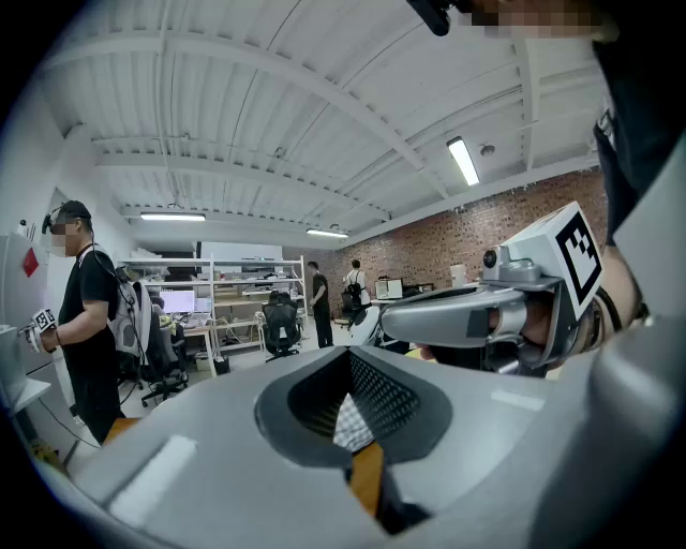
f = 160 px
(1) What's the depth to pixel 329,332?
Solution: 280 centimetres
